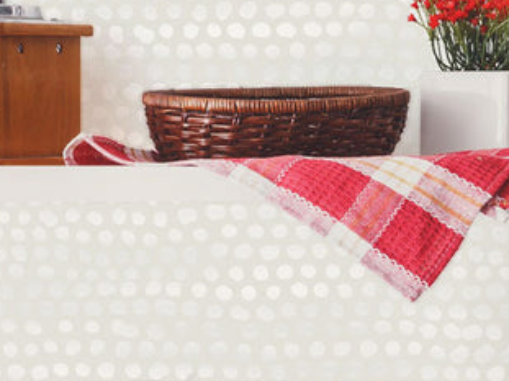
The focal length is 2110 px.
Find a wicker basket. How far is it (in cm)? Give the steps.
Position in the image: (274, 123)
Edges: (149, 123), (405, 116)
Size in the image = sqrt((405 - 149)**2 + (123 - 116)**2) = 256 px
Physical size ~ 19.3 cm
Depth = focal length * physical size / size in the image = 2110 * 19.3 / 256 = 159.1 cm
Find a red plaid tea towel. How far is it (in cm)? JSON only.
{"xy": [373, 198], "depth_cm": 155.6}
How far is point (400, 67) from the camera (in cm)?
180.5
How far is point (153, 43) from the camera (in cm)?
180.2
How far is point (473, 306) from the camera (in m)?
1.80
